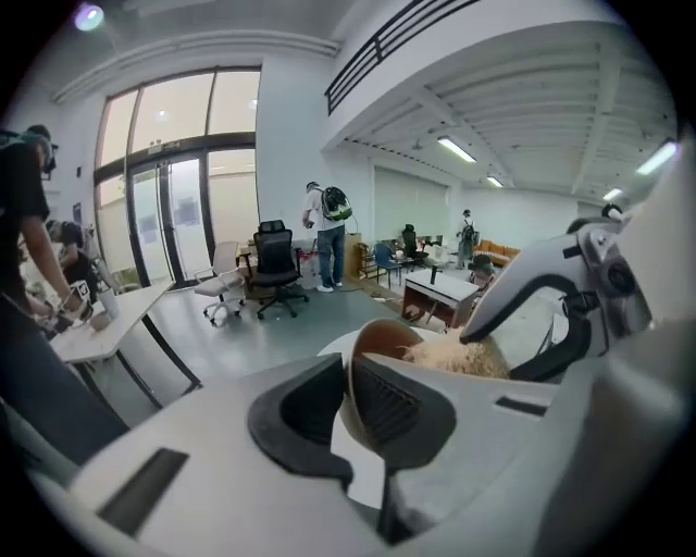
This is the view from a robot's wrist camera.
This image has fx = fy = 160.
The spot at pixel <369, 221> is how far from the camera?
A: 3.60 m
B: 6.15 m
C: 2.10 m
A
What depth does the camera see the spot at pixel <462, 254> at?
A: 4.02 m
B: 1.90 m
A
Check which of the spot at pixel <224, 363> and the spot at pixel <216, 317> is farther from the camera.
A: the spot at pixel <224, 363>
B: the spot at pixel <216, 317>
B
